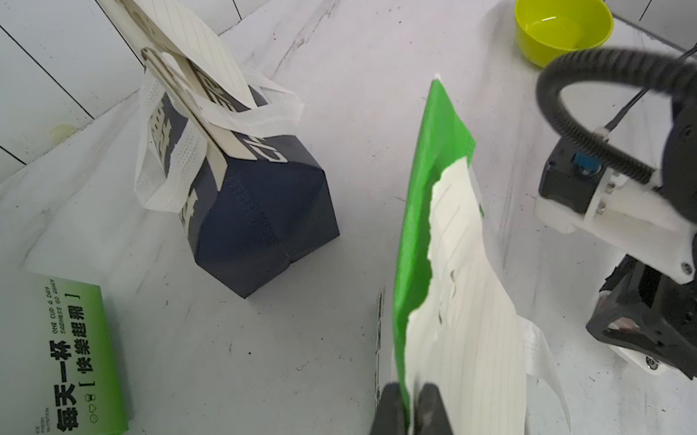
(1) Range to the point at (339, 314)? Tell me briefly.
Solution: Approximately 35.6 cm.
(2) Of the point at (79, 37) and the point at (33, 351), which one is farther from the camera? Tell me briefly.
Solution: The point at (79, 37) is more distant.
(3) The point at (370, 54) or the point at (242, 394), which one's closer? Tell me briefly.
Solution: Looks like the point at (242, 394).
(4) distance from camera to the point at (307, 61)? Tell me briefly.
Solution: It's 47.8 cm away.
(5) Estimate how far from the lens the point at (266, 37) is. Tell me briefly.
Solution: Estimated at 50.3 cm.
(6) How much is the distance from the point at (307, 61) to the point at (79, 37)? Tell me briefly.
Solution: Somewhere around 22.9 cm.
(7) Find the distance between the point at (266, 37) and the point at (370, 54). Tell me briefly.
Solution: 13.6 cm or so.
